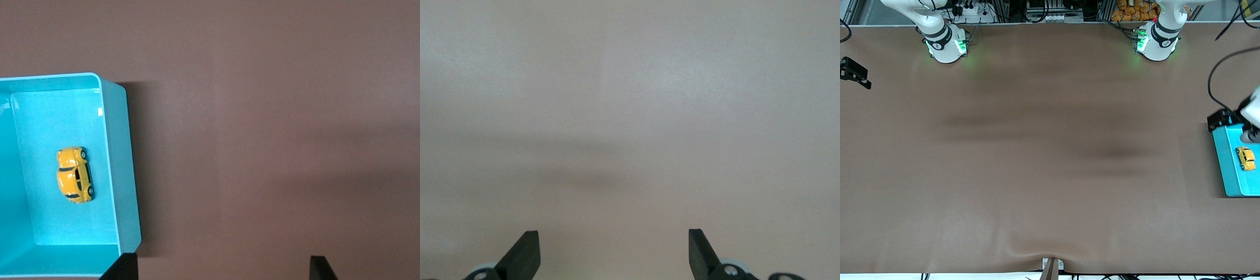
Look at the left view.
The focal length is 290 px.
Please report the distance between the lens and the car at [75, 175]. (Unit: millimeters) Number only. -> 519
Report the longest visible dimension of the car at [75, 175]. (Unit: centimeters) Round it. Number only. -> 10
